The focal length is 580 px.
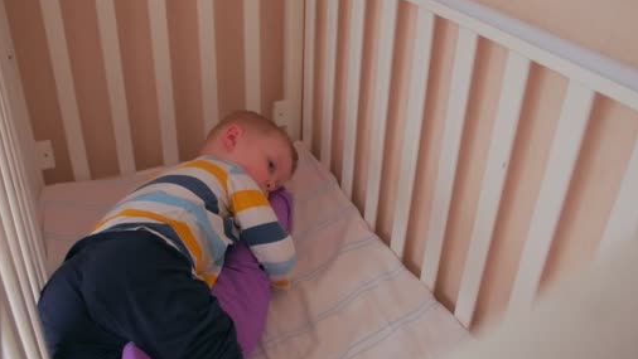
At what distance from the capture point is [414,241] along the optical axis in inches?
54.5

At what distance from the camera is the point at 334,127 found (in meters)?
1.65

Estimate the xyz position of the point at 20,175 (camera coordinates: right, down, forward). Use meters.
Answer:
(-0.57, -0.01, 1.09)

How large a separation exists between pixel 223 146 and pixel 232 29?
1.49 feet

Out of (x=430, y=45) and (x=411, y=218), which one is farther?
(x=411, y=218)

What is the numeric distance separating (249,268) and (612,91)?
762 millimetres

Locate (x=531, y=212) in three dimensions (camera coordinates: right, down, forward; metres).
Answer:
(0.37, 0.06, 1.03)

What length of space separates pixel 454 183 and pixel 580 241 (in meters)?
0.30

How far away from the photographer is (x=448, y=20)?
1129mm

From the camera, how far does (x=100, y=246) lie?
963mm

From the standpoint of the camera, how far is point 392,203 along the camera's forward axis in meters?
1.45

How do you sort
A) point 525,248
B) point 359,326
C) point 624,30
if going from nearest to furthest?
point 624,30 < point 525,248 < point 359,326

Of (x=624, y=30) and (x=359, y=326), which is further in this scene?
(x=359, y=326)

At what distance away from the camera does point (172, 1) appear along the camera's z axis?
60.7 inches

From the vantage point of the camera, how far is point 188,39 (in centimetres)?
160

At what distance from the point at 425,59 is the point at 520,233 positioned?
1.25 ft

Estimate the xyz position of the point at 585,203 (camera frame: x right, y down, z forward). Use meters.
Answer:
(0.41, 0.04, 0.92)

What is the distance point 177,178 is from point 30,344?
1.93ft

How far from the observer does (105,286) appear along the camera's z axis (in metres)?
0.90

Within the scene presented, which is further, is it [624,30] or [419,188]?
[419,188]

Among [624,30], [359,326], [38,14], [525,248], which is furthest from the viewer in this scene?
[38,14]

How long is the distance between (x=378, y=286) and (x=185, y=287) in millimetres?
485

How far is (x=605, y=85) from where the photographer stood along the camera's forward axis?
0.78m
